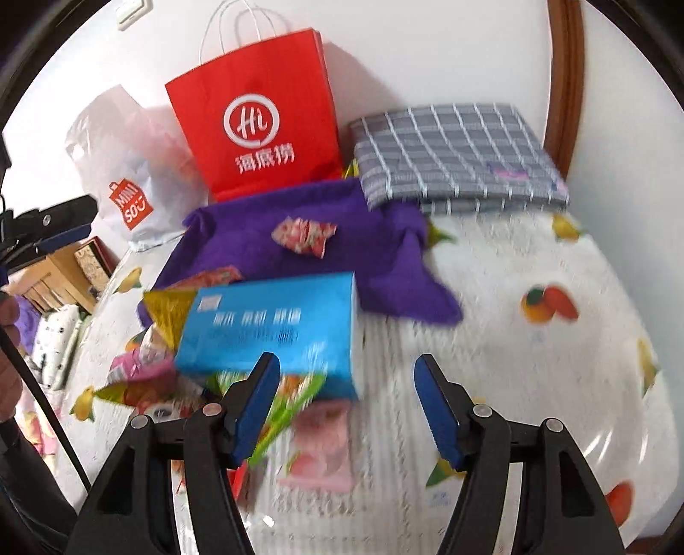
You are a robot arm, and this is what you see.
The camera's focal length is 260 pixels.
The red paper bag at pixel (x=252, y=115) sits 288 mm from the camera.
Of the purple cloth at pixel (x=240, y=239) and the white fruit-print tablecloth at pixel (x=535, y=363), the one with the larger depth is the purple cloth.
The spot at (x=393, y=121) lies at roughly 382 mm from the camera.
